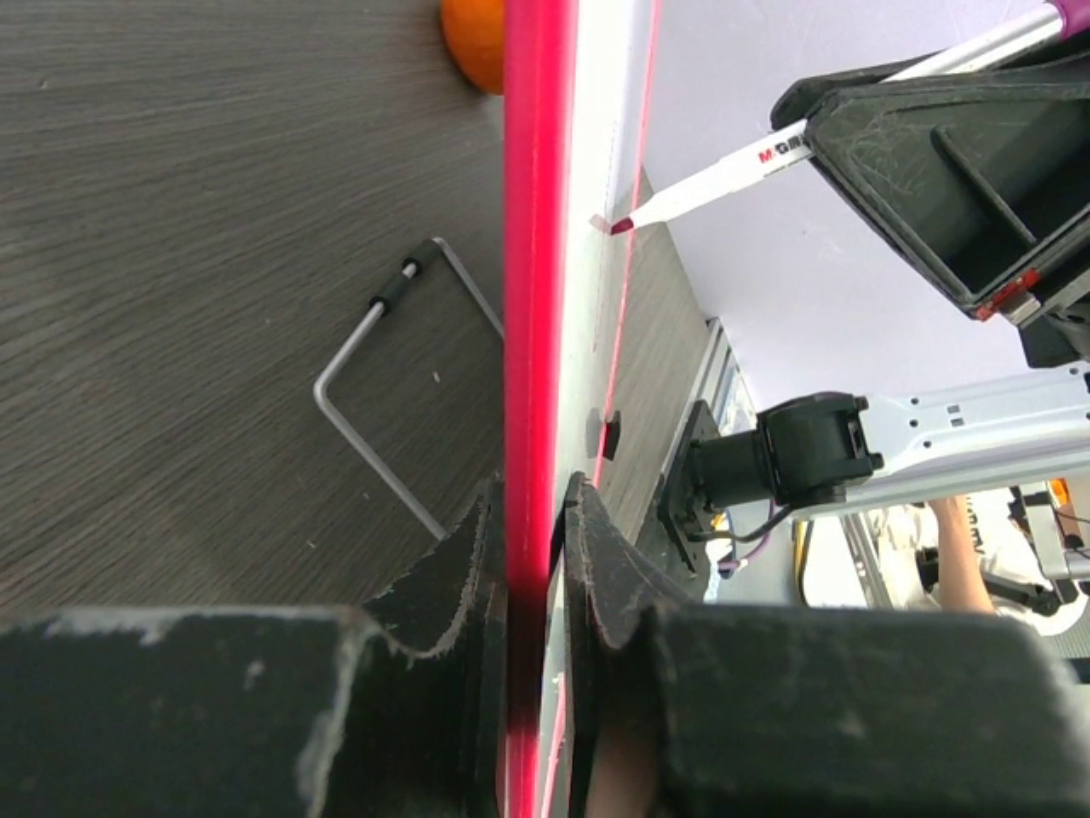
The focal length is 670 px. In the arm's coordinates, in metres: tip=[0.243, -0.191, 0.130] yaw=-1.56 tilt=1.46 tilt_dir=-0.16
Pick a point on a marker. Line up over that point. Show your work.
Marker: pixel (716, 174)
Spot straight below the gripper: (222, 576)
Gap right in the image ≈ 0.022 m
Gap up in the image ≈ 0.090 m
Image right, in the arm's axes = (cos(yaw), sin(yaw)) = (cos(-1.56), sin(-1.56)) = (0.011, -1.000)
Image up, in the arm's axes = (-sin(yaw), cos(yaw)) = (1.000, 0.011)
Move = gap right * image right + gap up * image up = 0.022 * (0.011, -1.000) + 0.090 * (1.000, 0.011) = (0.090, -0.021) m
New position = tip + move = (0.243, -0.191) + (0.090, -0.021) = (0.333, -0.212) m
Distance to move = sqrt(0.090^2 + (-0.021)^2) = 0.092 m
Lined up before moving (within 0.02 m)? 0.092 >= 0.02, so no
